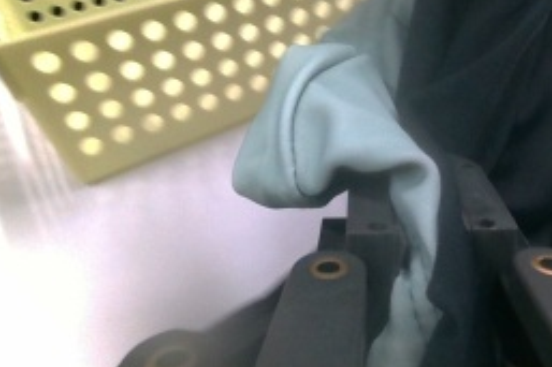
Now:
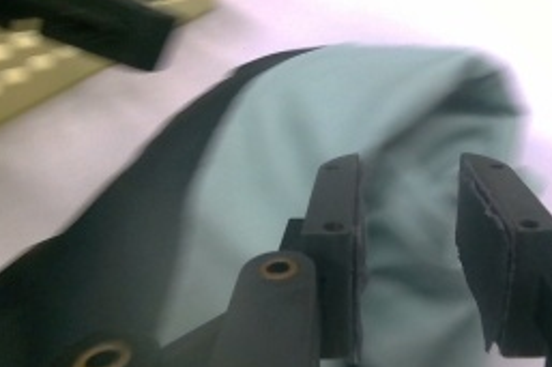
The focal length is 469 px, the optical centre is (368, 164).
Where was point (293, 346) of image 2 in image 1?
on the gripper
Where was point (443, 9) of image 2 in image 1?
out of view
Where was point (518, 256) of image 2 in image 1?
on the gripper
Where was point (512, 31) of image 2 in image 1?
out of view
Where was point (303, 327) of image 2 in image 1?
on the gripper
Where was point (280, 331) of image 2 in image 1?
on the gripper
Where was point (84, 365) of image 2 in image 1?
on the gripper
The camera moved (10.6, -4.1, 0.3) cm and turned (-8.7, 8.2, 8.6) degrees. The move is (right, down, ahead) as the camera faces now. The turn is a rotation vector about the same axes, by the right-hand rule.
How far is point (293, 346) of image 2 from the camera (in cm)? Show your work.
Same point in image 1: it moves with the camera, so can't triangulate
Depth by eye ≈ 5.6 cm
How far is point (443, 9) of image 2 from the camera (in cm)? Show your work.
Same point in image 1: out of view, so can't triangulate
Depth by eye ≈ 31.5 cm
